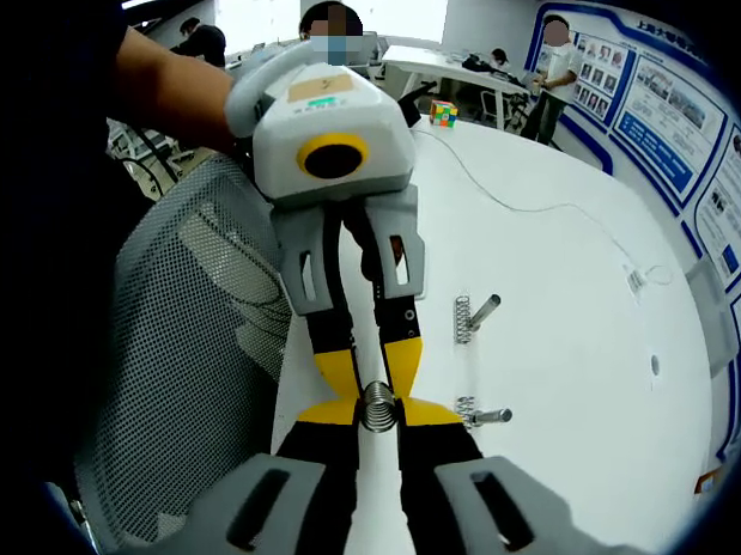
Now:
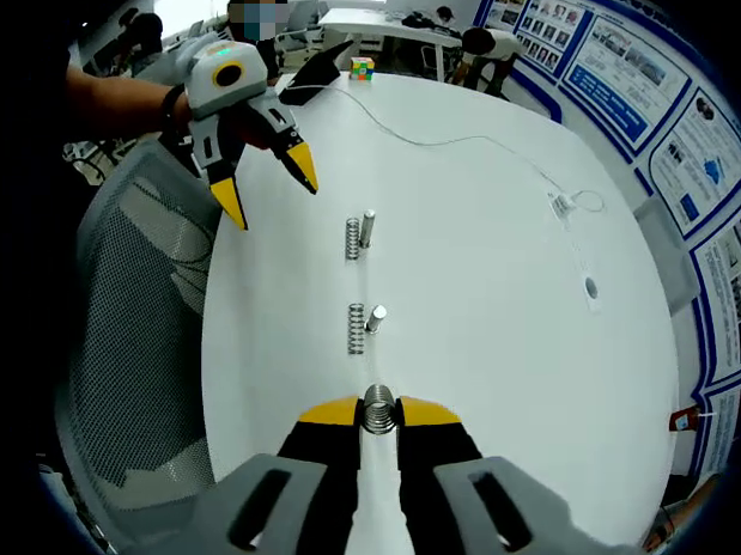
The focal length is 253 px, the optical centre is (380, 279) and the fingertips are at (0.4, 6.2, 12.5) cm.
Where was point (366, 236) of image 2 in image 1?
[480, 319]
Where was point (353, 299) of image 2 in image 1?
[463, 391]
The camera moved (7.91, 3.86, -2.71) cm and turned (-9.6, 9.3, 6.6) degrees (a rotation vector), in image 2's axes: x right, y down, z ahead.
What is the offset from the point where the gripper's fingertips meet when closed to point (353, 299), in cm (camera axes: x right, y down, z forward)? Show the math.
In image 1: (463, 391)
Lens distortion: too large to triangulate
Estimated depth ≈ 27.0 cm
Right of the camera = (x − centre x) × depth / focal length = (353 − 380) × 27.0 / 253 = -2.9 cm
Down from the camera = (y − centre y) × depth / focal length = (299 − 279) × 27.0 / 253 = 2.1 cm
Offset = (right, down, depth) − fingertips = (-2.9, 2.1, 27.0) − (0.4, 6.2, 12.5) = (-3.3, -4.1, 14.5) cm
If I closed now, would that point be between the fingertips? no
